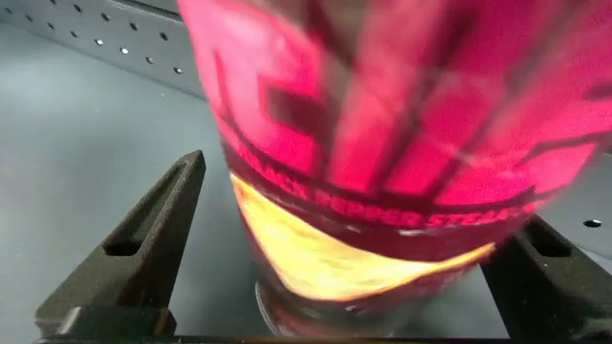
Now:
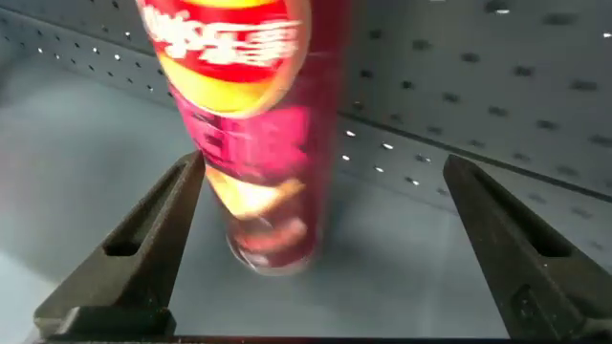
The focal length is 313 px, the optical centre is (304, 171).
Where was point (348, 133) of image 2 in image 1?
hidden
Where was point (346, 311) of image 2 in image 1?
out of view
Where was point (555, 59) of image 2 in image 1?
out of view
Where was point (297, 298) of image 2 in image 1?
out of view
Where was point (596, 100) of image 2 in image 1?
out of view
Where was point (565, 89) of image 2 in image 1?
out of view
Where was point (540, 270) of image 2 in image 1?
on the gripper
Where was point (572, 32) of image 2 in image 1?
out of view
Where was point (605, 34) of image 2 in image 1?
out of view
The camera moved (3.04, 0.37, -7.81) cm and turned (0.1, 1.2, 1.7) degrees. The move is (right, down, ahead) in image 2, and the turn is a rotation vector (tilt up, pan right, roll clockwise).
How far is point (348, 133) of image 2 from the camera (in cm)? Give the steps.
Same point in image 1: hidden, so can't triangulate
Depth by eye ≈ 27.6 cm
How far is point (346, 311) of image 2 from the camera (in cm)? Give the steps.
Same point in image 1: out of view, so can't triangulate
Depth by eye ≈ 22.2 cm
